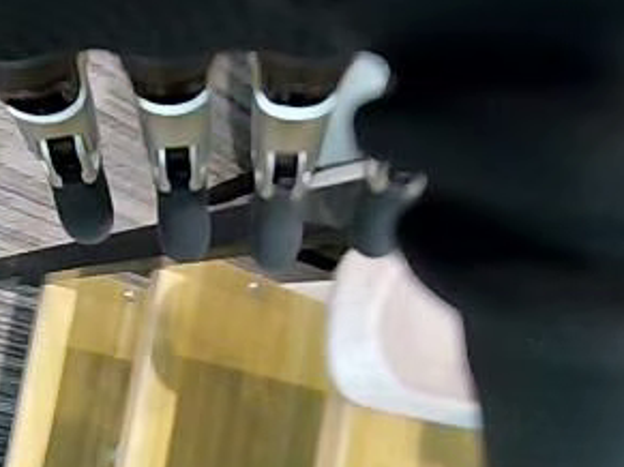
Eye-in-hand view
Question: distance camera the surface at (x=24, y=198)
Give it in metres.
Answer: 0.690 metres.

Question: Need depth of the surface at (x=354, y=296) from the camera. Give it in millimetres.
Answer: 323 millimetres.

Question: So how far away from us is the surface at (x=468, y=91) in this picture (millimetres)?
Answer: 55 millimetres.

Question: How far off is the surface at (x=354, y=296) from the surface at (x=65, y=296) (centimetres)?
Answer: 38.0 centimetres.

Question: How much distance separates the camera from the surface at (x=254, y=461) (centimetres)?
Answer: 50.6 centimetres.

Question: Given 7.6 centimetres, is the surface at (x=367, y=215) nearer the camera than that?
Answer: No.

